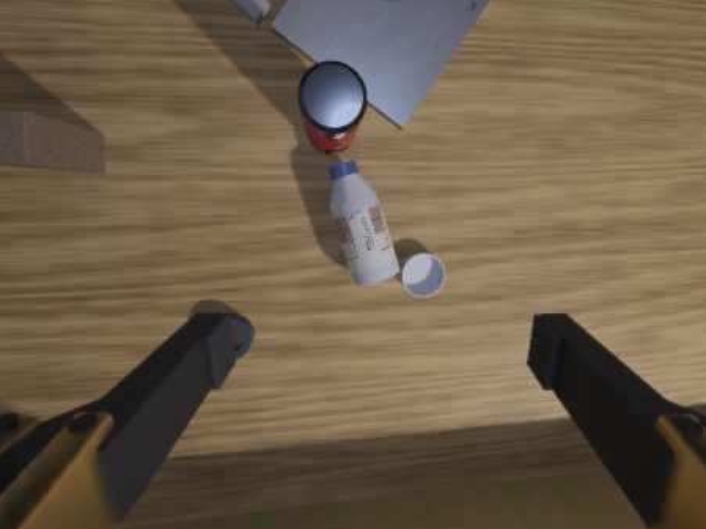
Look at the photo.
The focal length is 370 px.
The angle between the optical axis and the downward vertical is 10 deg.
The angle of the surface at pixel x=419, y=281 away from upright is 89 deg.
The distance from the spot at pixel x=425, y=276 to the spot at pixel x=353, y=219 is 12 cm.
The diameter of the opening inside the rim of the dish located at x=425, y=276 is 5 cm.
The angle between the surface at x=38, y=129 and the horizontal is 90 deg.
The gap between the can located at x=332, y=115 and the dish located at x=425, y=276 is 14 cm.
